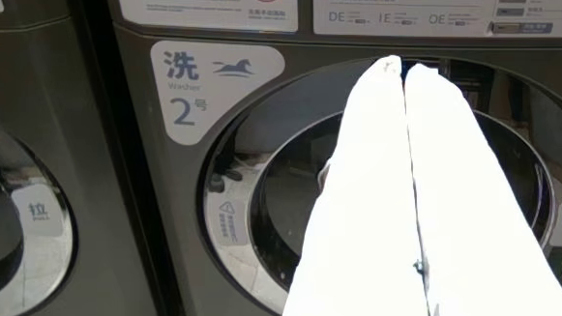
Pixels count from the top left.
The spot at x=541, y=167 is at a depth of 0.785m.
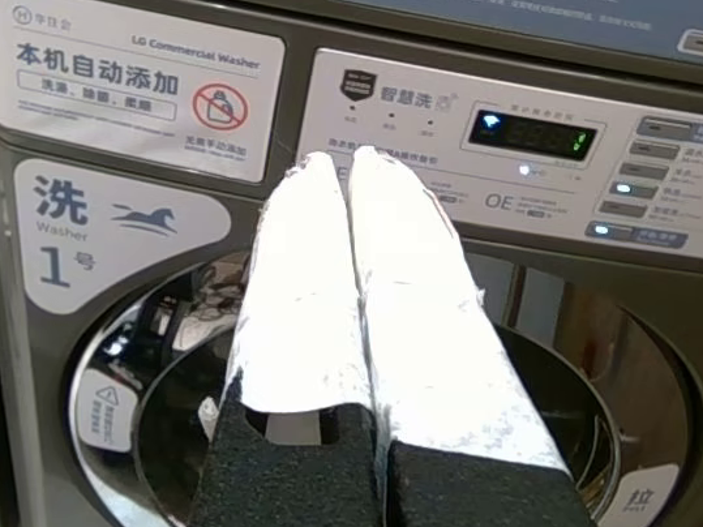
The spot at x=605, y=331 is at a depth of 0.634m.
